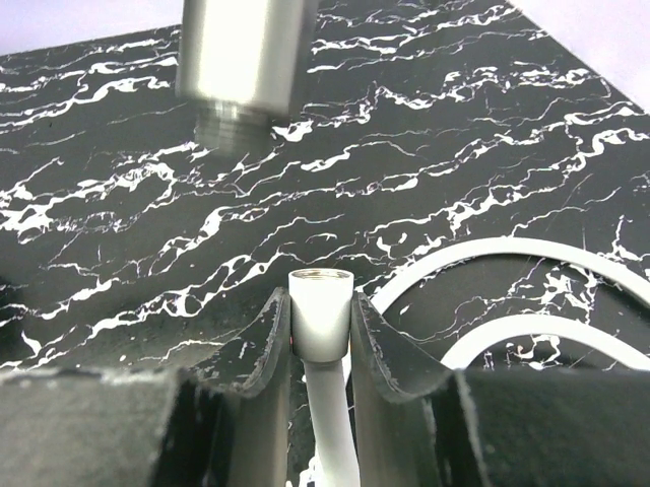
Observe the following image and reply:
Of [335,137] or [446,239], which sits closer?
[446,239]

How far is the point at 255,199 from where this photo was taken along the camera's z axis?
36.8 centimetres

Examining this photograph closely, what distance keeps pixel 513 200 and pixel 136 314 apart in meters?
0.354

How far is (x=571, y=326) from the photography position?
1.049ft

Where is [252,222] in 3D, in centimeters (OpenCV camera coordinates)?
(-6.8, -2.2, 35.5)

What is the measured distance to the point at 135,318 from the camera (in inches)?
11.86

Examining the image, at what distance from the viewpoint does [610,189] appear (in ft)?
1.336

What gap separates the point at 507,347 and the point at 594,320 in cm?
8.5

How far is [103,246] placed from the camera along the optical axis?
33.2 centimetres

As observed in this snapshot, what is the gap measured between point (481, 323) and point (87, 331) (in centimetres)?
30.4

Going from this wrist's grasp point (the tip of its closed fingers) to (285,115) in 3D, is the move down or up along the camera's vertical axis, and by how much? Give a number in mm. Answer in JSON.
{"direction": "up", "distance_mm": 53}

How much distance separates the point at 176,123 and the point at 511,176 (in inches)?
13.84

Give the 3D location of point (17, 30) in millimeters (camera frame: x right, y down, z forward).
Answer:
(-373, -260, 473)

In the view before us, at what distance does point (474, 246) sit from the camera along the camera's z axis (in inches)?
13.55

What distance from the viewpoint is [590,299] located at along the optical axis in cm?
33.6

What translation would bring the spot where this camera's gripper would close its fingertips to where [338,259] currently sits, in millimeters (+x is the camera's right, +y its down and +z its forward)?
(10, -10, 192)

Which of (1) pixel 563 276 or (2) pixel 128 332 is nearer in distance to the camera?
(2) pixel 128 332

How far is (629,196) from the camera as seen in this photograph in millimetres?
404

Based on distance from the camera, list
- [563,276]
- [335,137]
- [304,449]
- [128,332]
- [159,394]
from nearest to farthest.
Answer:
[159,394], [304,449], [128,332], [563,276], [335,137]

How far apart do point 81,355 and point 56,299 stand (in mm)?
54

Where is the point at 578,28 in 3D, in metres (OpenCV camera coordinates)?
(0.333, -0.293, 0.525)

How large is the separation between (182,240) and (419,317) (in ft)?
0.684

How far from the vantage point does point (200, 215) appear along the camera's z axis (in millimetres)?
355

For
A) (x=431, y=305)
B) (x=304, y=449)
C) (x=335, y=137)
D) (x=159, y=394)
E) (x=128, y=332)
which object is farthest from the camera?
(x=335, y=137)

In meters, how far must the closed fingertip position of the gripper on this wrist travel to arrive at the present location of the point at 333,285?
0.020

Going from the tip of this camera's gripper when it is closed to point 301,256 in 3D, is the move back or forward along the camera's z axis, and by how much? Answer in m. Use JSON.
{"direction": "forward", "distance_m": 0.190}
